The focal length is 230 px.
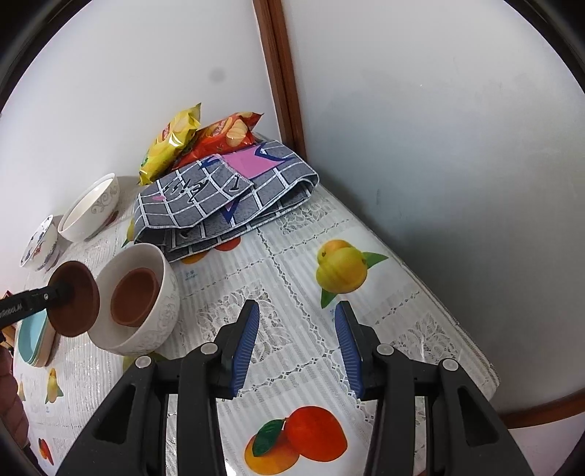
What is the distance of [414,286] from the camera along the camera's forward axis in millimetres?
198

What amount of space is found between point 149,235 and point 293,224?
180 millimetres

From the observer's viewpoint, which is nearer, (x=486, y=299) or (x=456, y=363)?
(x=456, y=363)

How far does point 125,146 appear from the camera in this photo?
1.301ft

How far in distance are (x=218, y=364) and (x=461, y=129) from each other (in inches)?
11.95

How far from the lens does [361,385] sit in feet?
0.213

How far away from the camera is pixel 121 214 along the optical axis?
0.372 metres

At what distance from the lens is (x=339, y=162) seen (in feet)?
1.535

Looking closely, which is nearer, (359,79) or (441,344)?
(441,344)

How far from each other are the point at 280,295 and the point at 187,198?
0.204 m

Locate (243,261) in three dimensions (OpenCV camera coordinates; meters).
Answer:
(-0.060, 0.013, 0.247)

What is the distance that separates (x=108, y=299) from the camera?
184mm

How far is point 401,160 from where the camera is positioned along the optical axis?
0.992ft

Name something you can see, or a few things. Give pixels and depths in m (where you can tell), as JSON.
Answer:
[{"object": "held brown bowl", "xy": [78, 304]}, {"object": "white bowl", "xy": [160, 311], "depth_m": 0.157}]

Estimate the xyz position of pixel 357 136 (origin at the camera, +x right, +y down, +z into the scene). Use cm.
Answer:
(11.1, -20.9, 37.0)

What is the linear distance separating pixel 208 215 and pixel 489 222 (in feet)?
1.151

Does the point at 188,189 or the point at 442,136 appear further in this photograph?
the point at 188,189

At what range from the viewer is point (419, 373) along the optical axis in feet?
0.216
